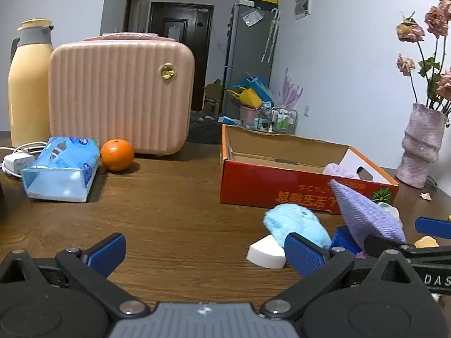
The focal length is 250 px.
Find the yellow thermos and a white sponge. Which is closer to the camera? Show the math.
Yellow thermos: at (29, 84), depth ≈ 42.0 cm
White sponge: at (265, 253), depth ≈ 25.6 cm
Comparison: 25.6 < 42.0
Closer to the camera: white sponge
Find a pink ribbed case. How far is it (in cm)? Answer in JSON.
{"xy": [121, 97], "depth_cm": 44.2}
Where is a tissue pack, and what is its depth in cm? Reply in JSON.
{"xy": [61, 167], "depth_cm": 30.3}
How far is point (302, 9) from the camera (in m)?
1.807
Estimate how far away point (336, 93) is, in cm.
140.1
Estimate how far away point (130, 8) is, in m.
3.232
